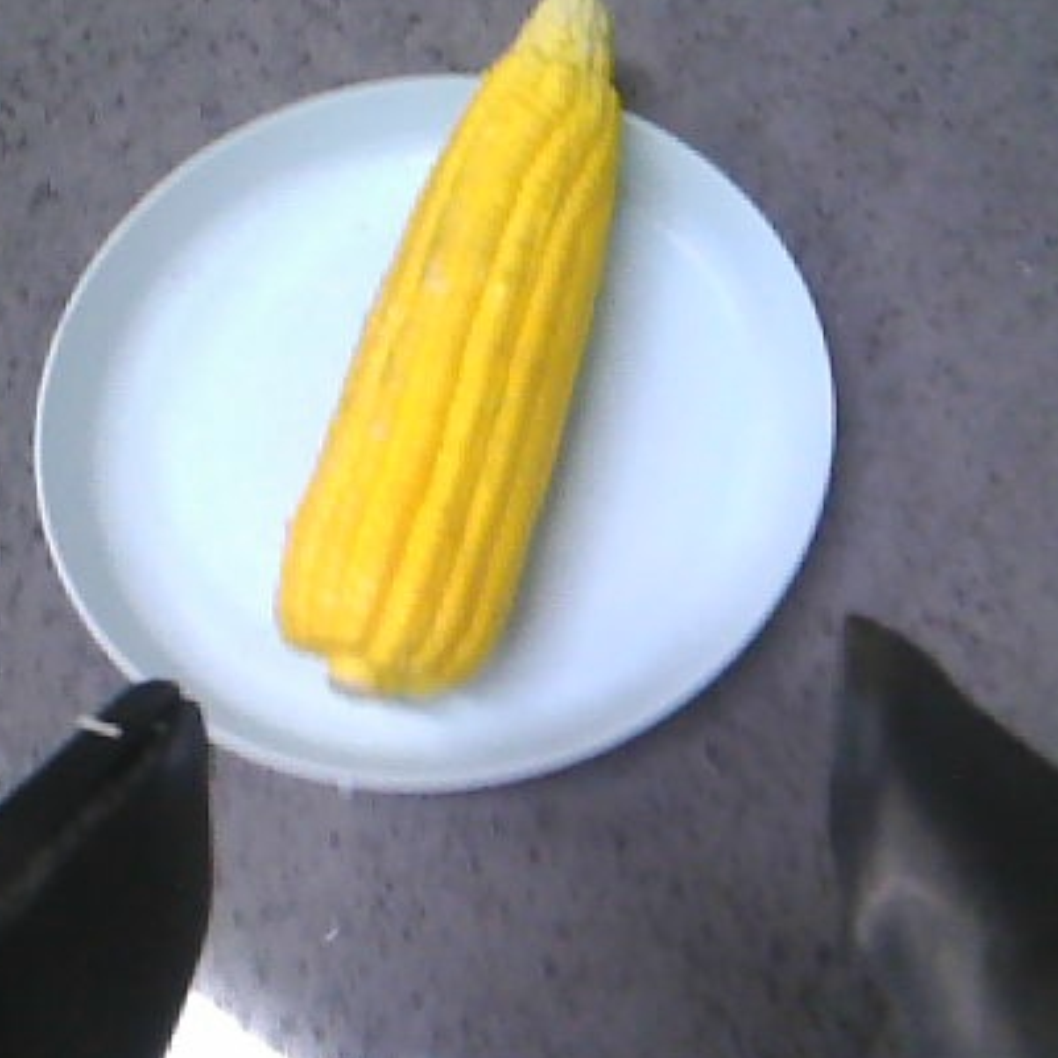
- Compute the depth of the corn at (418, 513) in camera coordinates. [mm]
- The camera is 265 mm from the corn at (418, 513).
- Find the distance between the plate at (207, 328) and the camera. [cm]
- Somewhere near 33.3 cm.
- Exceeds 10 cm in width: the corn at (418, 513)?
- No.
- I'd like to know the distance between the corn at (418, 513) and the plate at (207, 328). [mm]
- I'd say 99 mm.
